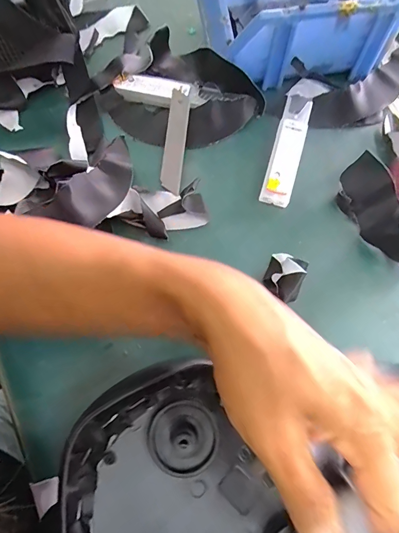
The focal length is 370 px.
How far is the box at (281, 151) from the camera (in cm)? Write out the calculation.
Edges: (308, 101), (278, 207)
Physical span: about 9.9 cm
Span in the image = sqrt((308 - 278)^2 + (207 - 101)^2) = 110 px
Depth = focal length * physical span / span in the image = 370 * 9.9 / 110 = 33.3 cm
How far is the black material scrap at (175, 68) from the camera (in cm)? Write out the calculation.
Edges: (151, 39), (245, 126)
Physical span: about 11.9 cm
Span in the image = sqrt((245 - 151)^2 + (126 - 39)^2) = 128 px
Depth = focal length * physical span / span in the image = 370 * 11.9 / 128 = 34.4 cm
